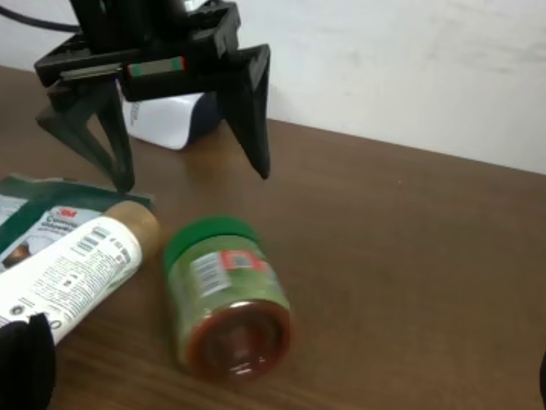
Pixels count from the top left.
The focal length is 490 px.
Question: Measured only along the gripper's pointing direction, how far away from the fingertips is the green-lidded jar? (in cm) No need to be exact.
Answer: About 13 centimetres.

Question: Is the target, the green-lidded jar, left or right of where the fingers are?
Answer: Left.

